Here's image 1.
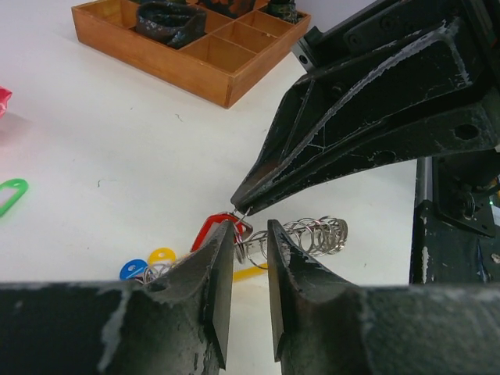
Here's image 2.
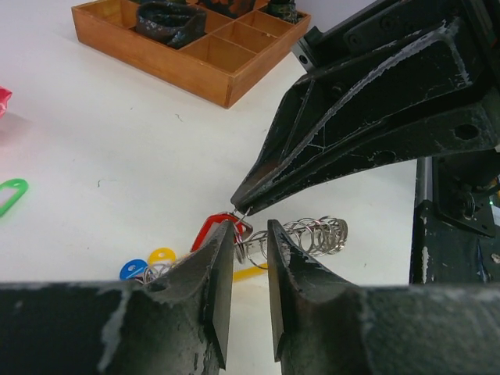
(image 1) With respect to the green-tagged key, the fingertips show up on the right side of the frame.
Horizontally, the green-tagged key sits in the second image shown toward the left.
